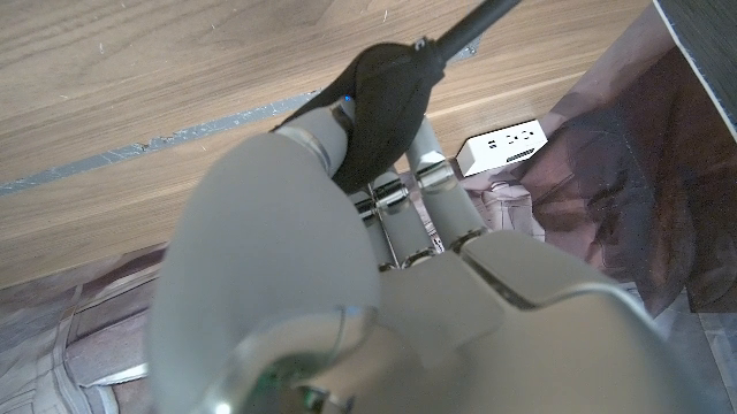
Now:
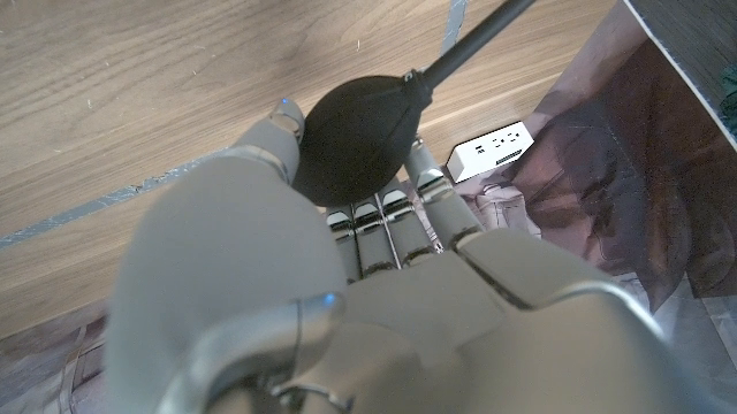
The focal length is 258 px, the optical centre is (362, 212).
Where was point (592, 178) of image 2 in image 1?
[601, 185]
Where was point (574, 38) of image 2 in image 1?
[603, 35]
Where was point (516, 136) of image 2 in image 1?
[530, 134]
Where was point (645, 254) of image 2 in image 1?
[646, 265]
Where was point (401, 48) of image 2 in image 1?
[428, 25]
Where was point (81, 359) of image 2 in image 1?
[76, 317]
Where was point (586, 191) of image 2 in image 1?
[594, 197]
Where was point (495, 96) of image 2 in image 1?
[515, 89]
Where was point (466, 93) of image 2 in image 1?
[487, 83]
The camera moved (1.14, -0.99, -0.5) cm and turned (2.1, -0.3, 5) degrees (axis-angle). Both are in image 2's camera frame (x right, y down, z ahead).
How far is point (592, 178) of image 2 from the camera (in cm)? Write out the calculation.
Match in image 1: (601, 185)
Lens distortion: small
Without the rotation = (601, 185) rotated by (-2.1, 0.3, -5) degrees = (600, 174)
Disparity in x = 600 - 592 = 8 px, too small to triangulate
Depth ≈ 51.8 cm
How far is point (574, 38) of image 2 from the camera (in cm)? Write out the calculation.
Match in image 1: (603, 35)
Lens distortion: small, but non-square pixels can throw off triangulation
Depth ≈ 33.2 cm
